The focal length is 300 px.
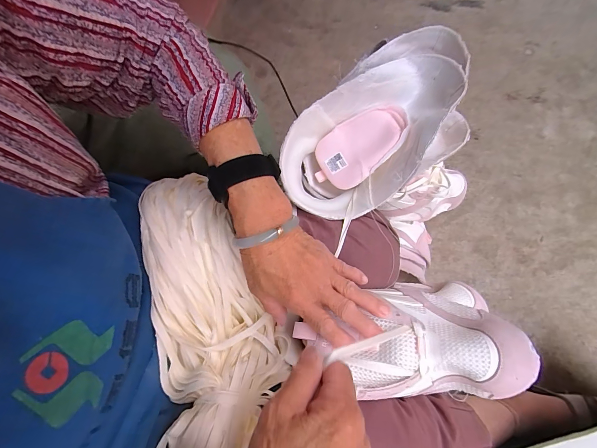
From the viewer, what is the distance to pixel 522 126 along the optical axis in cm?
85.8

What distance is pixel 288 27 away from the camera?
1090 millimetres

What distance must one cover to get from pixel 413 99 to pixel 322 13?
0.99 meters

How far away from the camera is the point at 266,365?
31.0 centimetres

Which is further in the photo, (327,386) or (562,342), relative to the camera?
(562,342)

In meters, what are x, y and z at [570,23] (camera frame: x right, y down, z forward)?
(0.910, -0.671, 0.993)

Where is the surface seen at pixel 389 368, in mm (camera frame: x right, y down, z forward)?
(82, 130, 267)

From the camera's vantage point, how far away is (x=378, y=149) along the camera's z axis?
38.5 cm

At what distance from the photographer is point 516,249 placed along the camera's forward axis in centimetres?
72.0

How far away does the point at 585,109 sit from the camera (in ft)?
2.79

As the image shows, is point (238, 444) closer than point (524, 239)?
Yes

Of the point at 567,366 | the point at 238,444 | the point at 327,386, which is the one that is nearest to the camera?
the point at 327,386

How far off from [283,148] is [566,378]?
738 mm

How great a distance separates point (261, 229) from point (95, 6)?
196 mm

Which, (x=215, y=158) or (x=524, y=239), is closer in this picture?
(x=215, y=158)

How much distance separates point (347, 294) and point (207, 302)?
0.15m

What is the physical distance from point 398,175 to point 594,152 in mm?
838

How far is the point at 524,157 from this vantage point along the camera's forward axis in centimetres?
80.7

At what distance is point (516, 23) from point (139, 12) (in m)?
1.26

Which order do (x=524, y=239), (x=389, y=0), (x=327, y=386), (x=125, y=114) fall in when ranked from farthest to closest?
(x=389, y=0) → (x=524, y=239) → (x=125, y=114) → (x=327, y=386)

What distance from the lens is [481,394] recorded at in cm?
27.7

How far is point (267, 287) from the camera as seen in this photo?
0.28 m

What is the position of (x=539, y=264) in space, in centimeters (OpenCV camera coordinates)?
(57.2, 9.7, 70.4)
